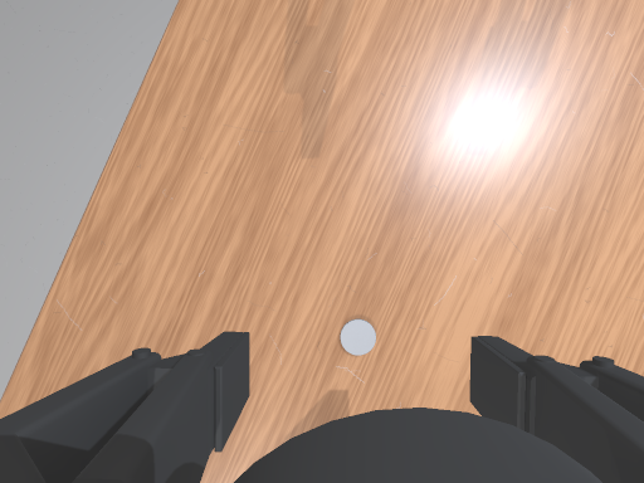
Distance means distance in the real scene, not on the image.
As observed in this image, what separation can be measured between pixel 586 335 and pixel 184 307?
22.9 centimetres

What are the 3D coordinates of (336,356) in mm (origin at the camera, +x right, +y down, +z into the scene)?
(8, 65, 206)

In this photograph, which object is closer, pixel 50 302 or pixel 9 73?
pixel 50 302

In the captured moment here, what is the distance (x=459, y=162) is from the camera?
20.8 centimetres

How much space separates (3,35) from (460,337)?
114.7 cm

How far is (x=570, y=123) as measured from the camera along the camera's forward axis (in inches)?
8.21

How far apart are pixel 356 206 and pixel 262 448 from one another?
0.481ft

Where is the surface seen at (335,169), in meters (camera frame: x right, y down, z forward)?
(0.008, -0.041, 0.208)

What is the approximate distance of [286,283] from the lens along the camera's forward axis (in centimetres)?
20.7

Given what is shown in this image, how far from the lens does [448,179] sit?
20.8 centimetres

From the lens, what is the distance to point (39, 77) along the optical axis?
2.717 feet

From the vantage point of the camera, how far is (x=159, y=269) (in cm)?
20.7

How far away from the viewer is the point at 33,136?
0.825 m

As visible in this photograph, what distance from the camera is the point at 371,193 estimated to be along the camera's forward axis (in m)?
0.208

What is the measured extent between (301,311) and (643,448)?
0.162 metres

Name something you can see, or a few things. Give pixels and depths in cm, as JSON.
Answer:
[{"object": "coin", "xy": [357, 337], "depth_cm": 20.4}]

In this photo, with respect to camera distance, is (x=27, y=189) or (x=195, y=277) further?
(x=27, y=189)
